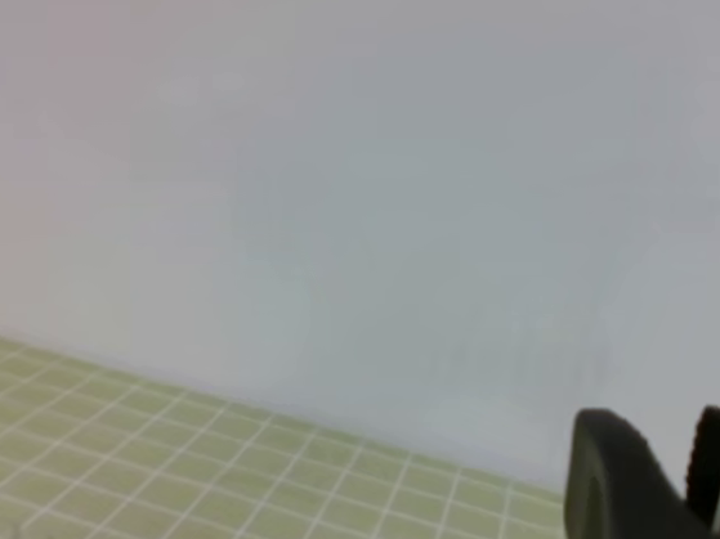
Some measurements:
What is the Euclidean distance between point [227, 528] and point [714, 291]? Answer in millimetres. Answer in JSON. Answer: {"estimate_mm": 429}
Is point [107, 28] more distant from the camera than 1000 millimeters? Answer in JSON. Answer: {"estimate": false}
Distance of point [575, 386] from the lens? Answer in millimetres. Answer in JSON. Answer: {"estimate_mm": 690}
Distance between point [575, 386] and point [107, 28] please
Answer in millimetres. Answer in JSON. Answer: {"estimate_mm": 523}
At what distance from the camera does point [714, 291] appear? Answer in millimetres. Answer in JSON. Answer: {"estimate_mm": 632}
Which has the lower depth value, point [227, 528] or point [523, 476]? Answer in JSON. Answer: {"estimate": "point [227, 528]"}
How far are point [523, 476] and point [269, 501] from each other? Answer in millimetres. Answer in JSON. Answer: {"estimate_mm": 243}
